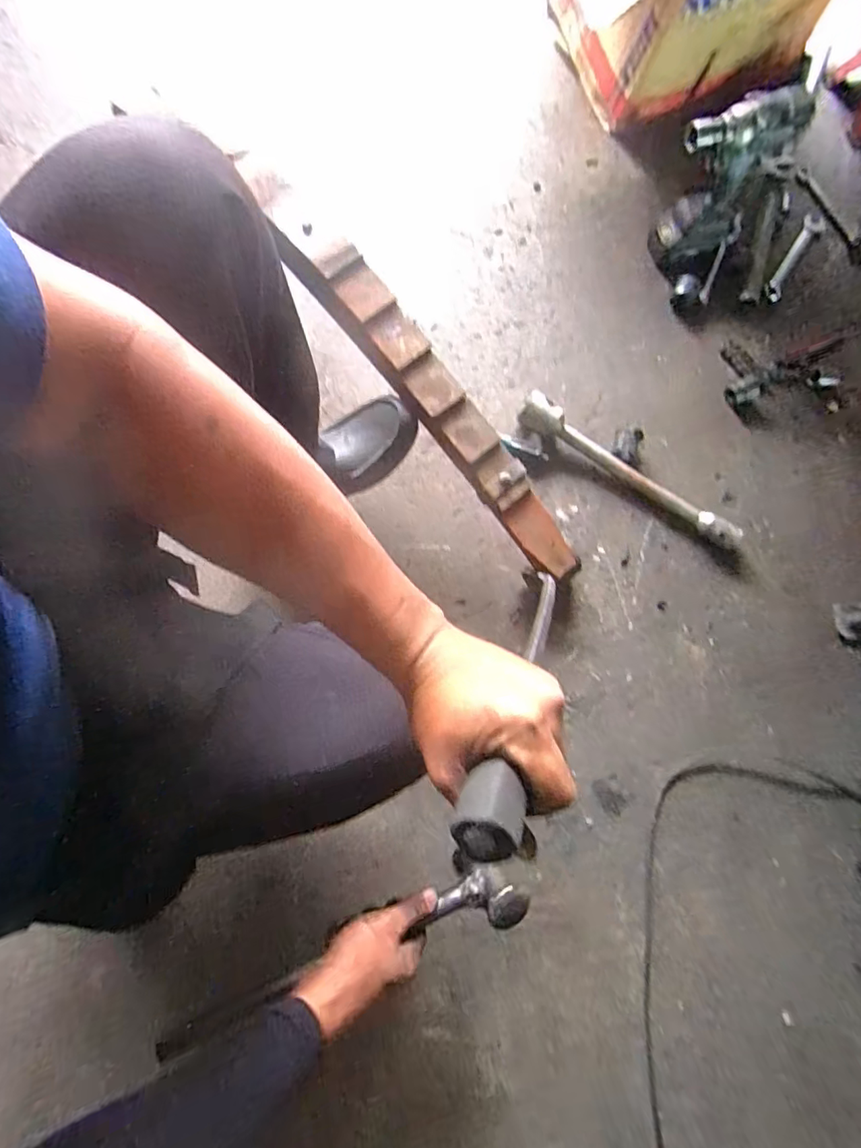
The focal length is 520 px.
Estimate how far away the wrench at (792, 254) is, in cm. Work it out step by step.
Opposite edges: (818, 217), (767, 304)
Actual size parallel to the image plane: about 19.3 cm
Apparent size = sqrt((818 - 767)^2 + (304 - 217)^2) = 101 px
Depth = focal length * actual size / apparent size = 520 * 19.3 / 101 = 99.4 cm
